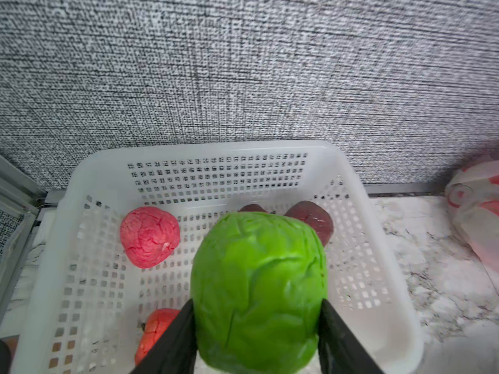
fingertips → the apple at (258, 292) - 2.6 cm
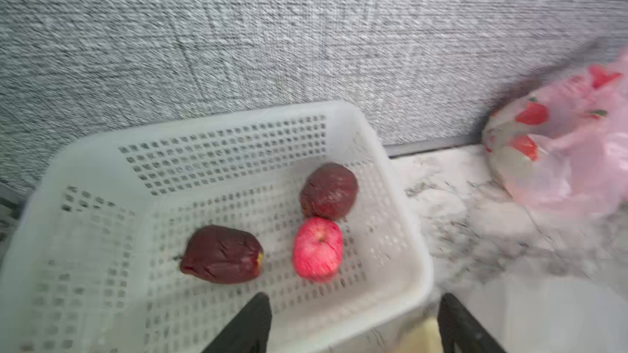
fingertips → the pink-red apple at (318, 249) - 17.6 cm
